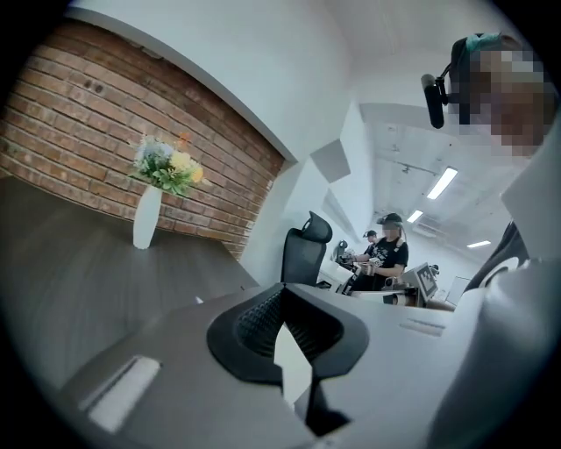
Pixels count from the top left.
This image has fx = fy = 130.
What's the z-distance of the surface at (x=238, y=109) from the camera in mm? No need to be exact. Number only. 486
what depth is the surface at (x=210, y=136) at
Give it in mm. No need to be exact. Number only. 517
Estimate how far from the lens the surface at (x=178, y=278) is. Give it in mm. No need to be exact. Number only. 311
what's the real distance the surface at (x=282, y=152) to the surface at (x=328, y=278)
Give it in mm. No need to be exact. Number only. 1069
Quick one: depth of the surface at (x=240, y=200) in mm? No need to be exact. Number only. 766
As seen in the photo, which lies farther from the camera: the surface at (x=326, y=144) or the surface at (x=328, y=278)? surface at (x=328, y=278)
